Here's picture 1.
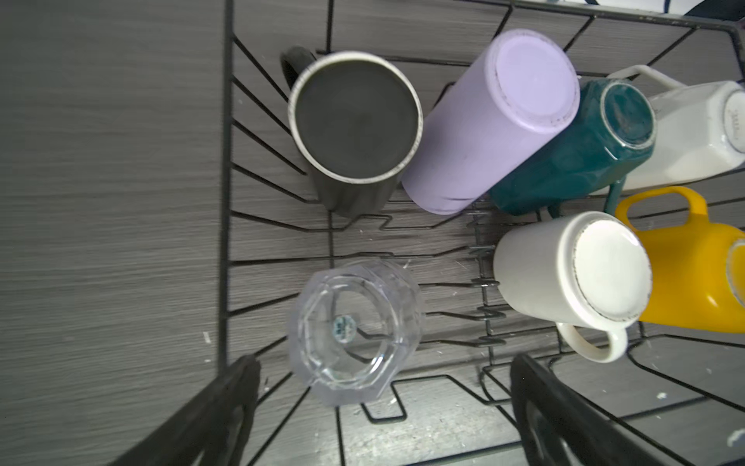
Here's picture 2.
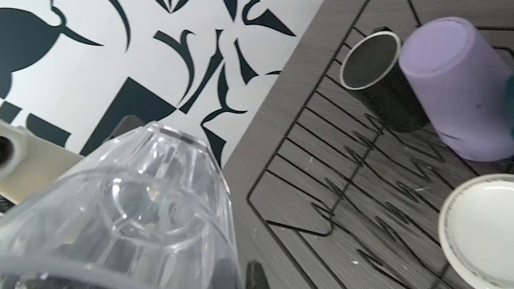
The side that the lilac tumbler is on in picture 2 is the right.
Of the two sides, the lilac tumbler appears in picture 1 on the right.
